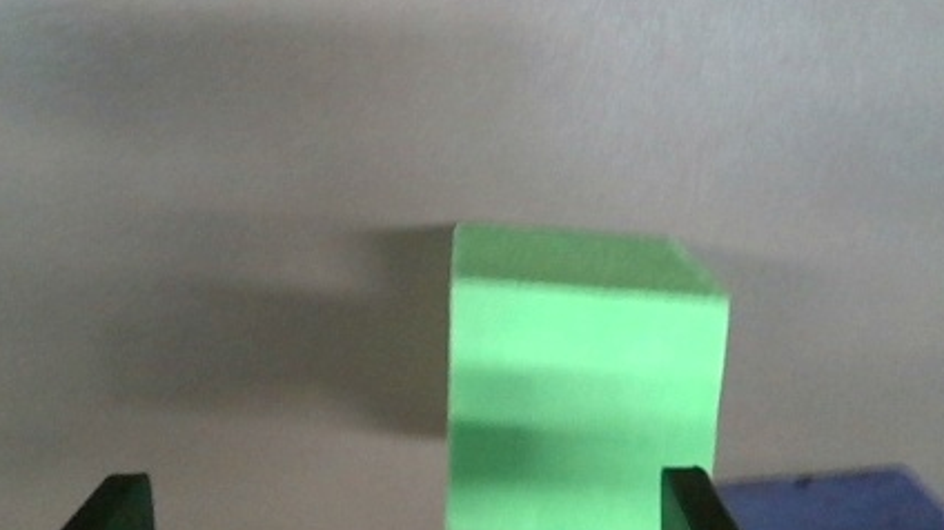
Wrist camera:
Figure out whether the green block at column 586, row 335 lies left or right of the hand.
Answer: right
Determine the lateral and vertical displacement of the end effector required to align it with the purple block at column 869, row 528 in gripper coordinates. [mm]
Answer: 117 millimetres to the right; 42 millimetres down
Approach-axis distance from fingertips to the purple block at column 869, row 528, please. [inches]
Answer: 2.1 inches
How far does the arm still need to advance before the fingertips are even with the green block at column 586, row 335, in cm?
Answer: 2.0 centimetres
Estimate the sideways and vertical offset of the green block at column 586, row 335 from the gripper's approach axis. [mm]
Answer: 36 millimetres to the right; 22 millimetres up
